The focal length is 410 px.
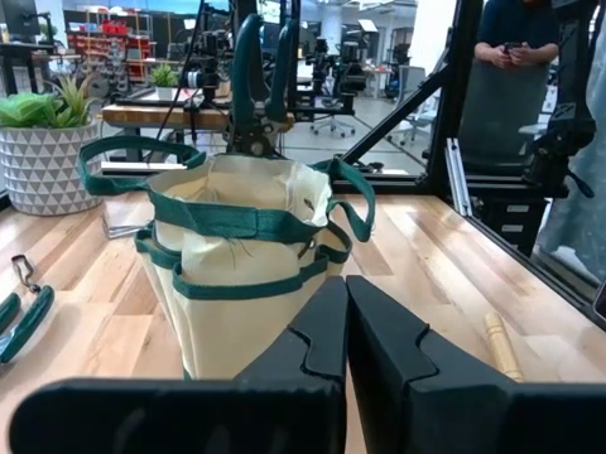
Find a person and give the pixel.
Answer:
[518, 52]

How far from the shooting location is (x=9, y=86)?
472.0 cm

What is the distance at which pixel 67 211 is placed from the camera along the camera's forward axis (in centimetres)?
60.9

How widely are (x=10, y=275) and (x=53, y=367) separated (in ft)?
0.593

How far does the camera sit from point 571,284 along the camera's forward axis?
19.45 inches

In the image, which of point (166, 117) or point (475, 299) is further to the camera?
point (166, 117)

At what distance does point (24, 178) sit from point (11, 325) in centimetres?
29.5

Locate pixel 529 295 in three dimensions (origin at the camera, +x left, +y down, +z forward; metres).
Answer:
(-0.264, 0.080, 0.471)

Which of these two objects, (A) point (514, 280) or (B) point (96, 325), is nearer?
(B) point (96, 325)

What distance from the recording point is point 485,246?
0.590 meters

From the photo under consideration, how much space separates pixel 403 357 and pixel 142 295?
1.354 ft

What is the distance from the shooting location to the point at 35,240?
0.531 meters

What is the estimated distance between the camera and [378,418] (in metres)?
0.073

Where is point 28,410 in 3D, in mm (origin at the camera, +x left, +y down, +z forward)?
(24, 16, 35)

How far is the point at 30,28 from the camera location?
14.634ft

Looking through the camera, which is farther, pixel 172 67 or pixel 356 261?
pixel 172 67

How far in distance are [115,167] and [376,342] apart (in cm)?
80.0

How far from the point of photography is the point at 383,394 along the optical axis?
0.069 metres
